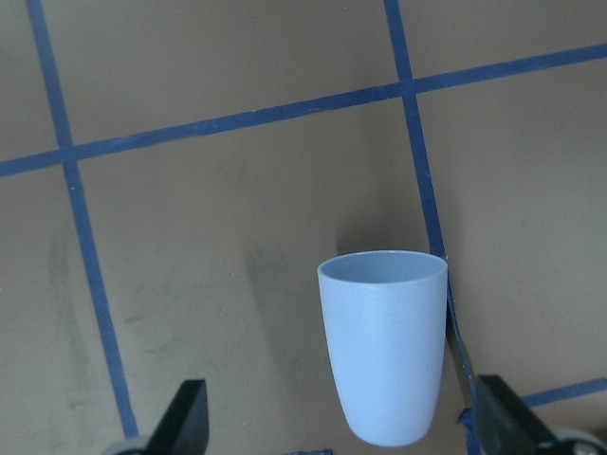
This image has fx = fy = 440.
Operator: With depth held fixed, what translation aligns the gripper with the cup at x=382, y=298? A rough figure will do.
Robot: right 29mm, up 13mm
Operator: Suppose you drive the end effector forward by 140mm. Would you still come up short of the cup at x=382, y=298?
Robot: no
